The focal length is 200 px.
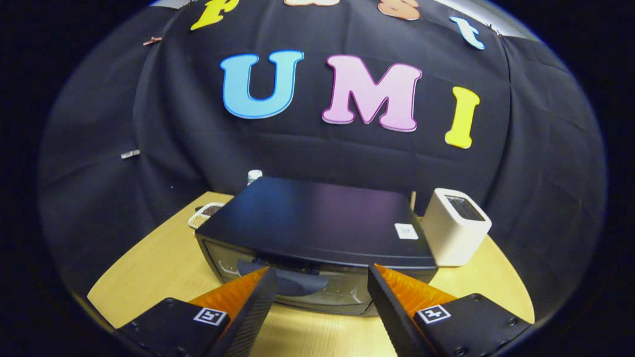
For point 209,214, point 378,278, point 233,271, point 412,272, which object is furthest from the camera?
point 209,214

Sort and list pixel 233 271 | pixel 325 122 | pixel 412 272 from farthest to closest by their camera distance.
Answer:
pixel 325 122
pixel 233 271
pixel 412 272

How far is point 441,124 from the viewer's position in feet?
2.18

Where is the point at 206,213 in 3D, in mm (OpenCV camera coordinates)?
(-356, 121, 546)

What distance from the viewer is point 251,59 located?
582 mm

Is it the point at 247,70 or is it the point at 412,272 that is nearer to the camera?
the point at 412,272

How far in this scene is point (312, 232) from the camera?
24.1 centimetres

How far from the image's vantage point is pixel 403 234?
23.8cm

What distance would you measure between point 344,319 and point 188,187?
0.85 m

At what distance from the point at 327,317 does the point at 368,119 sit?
0.69m

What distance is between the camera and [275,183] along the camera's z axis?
37.5 cm

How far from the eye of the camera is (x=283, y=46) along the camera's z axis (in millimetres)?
565

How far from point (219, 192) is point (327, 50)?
0.79 meters

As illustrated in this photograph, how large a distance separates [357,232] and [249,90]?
67.7 centimetres

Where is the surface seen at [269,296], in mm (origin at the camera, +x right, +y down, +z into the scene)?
(-35, 94, 112)

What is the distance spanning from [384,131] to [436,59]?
0.46 metres

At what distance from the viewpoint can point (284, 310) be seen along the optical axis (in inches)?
10.72

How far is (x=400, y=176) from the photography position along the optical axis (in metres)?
0.76

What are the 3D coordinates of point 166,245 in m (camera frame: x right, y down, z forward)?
(-0.413, 0.199, 0.384)

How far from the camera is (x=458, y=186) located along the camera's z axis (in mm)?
767

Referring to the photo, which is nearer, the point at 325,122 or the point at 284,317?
the point at 284,317

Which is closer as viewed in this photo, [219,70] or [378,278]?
[378,278]

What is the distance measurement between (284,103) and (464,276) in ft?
2.73
